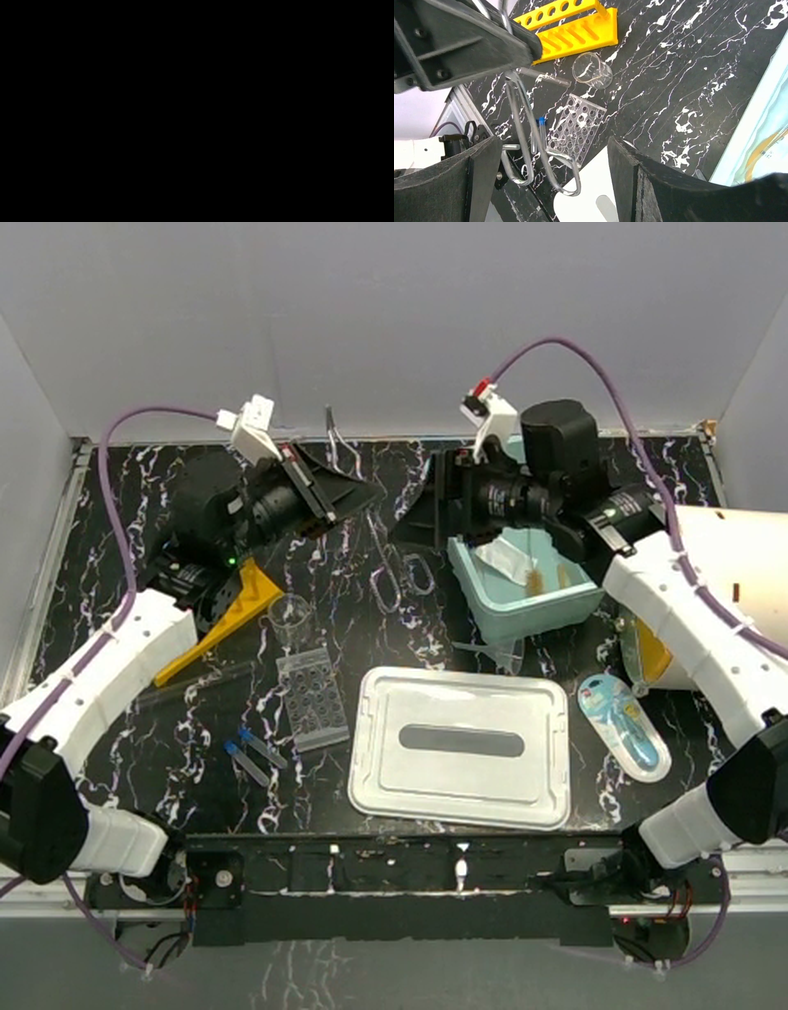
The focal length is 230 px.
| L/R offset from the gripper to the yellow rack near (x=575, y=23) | right: 3.6 cm |
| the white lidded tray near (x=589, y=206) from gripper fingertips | 32.6 cm |
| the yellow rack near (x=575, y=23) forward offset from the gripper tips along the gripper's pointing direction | 40.0 cm |
